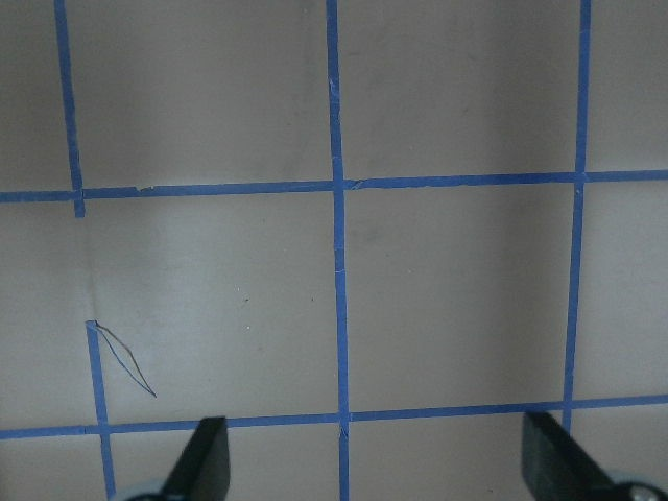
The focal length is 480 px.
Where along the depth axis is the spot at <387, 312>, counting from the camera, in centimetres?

Around 48.9 centimetres.

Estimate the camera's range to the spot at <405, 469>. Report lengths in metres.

It's 0.520 metres away.

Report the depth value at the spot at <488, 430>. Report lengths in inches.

20.3 inches from the camera.

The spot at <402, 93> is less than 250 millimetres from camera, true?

no

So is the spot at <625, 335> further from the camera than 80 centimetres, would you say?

no

